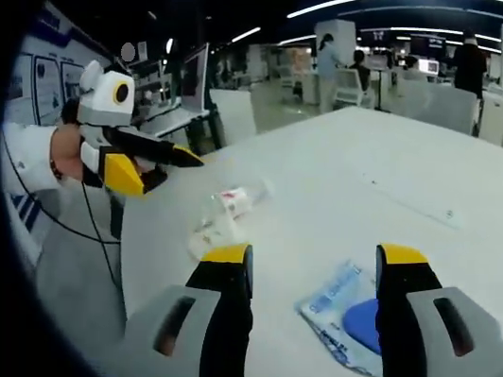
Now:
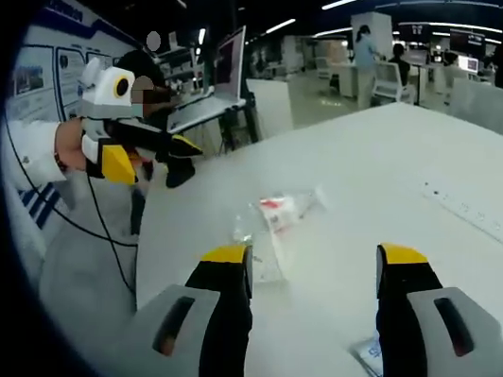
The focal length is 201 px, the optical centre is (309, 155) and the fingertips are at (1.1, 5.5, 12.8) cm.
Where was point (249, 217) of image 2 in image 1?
[214, 217]
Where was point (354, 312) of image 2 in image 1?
[304, 283]
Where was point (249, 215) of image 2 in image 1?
[214, 215]
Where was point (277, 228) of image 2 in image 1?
[238, 221]
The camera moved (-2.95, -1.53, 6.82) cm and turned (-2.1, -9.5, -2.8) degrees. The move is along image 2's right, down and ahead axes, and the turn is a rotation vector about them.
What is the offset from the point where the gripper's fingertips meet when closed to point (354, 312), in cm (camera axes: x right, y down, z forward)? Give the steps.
Match in image 1: (304, 283)
Lens distortion: too large to triangulate
Estimated depth ≈ 18.5 cm
Right of the camera ≈ 5.4 cm
Down from the camera ≈ 19.2 cm
Offset = (right, down, depth) - fingertips = (5.4, 19.2, 18.5) - (1.1, 5.5, 12.8) = (4.3, 13.7, 5.7) cm
Between the fingers? no
